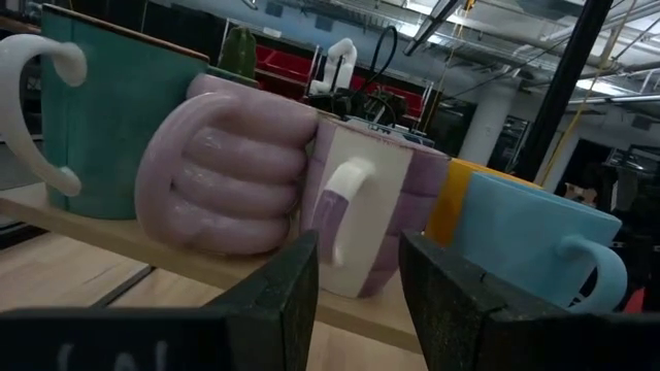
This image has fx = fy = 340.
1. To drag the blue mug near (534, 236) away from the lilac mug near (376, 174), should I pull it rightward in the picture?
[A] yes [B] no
A
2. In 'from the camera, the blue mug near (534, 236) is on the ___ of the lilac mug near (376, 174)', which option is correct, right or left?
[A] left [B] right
B
